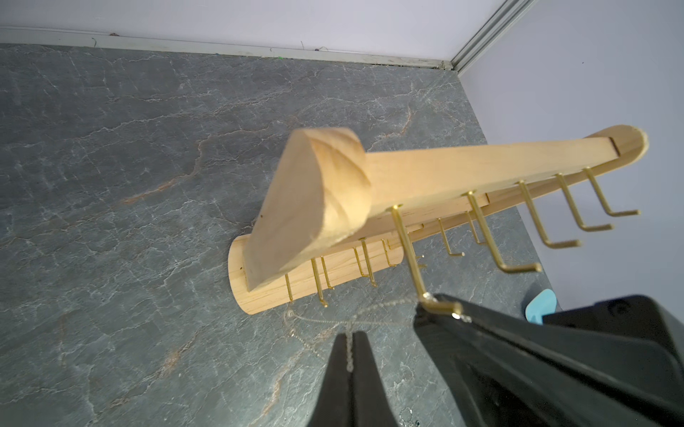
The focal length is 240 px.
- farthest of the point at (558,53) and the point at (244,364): the point at (558,53)
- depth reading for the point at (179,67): 33.3 cm
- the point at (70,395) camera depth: 21.2 cm
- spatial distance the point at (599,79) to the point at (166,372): 80.9 cm
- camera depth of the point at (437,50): 60.2 cm
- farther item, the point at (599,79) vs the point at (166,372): the point at (599,79)
